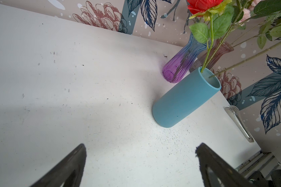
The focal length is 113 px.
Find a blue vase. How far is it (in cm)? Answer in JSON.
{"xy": [184, 101], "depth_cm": 30.3}
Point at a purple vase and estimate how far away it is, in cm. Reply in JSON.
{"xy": [179, 66], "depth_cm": 49.7}
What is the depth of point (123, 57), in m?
0.53
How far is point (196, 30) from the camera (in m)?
0.24
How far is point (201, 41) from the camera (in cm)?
24.8
